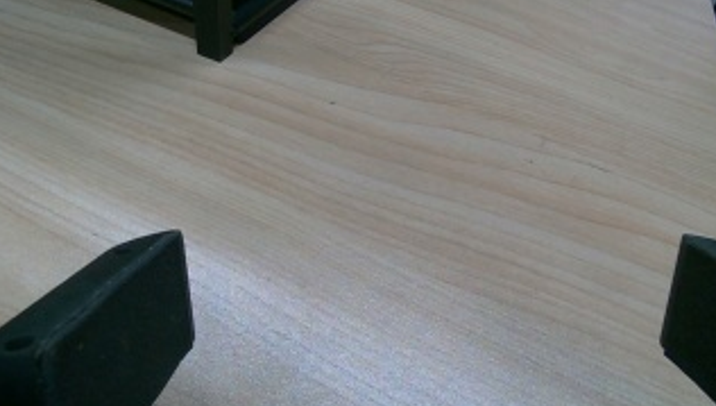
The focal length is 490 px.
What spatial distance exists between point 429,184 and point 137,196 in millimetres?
73

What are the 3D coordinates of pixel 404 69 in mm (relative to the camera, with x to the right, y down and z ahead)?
(16, -47, 173)

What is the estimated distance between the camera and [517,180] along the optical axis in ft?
0.47

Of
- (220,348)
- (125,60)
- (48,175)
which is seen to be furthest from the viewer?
(125,60)

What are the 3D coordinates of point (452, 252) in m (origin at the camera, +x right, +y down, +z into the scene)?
(0.023, 0.012, 0.120)

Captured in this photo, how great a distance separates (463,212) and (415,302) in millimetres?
33

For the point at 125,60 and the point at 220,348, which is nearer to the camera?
the point at 220,348

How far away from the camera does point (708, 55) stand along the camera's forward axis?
226 mm

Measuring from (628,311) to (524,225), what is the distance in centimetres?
3.2

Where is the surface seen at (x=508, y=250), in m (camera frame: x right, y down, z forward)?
(0.038, 0.012, 0.123)

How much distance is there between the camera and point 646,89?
19.2 centimetres

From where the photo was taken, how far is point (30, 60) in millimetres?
146

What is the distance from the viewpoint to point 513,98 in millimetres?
171

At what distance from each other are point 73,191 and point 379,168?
0.243 ft

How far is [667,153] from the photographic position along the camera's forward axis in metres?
0.16

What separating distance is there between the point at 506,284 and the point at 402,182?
0.127 ft

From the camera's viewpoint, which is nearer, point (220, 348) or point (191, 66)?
point (220, 348)

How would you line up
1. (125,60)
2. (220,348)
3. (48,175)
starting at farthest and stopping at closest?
(125,60), (48,175), (220,348)

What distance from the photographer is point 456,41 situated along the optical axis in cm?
19.3

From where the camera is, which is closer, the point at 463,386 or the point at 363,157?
the point at 463,386

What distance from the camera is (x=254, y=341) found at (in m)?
0.10

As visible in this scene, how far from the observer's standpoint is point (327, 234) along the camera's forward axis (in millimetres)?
118

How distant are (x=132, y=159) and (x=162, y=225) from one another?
0.075ft
